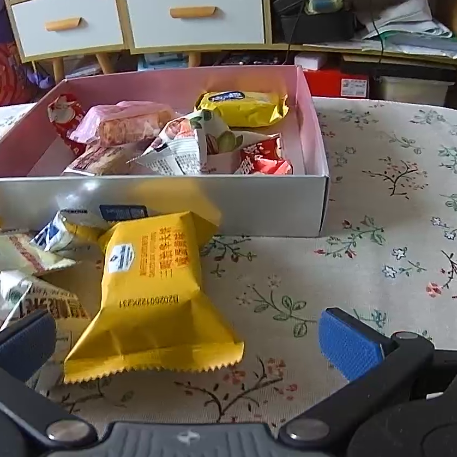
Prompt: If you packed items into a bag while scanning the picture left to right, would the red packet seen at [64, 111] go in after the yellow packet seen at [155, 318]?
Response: No

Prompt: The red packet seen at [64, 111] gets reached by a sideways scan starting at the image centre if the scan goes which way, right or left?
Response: Left

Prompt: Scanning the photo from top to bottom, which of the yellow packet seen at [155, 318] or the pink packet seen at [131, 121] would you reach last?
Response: The yellow packet

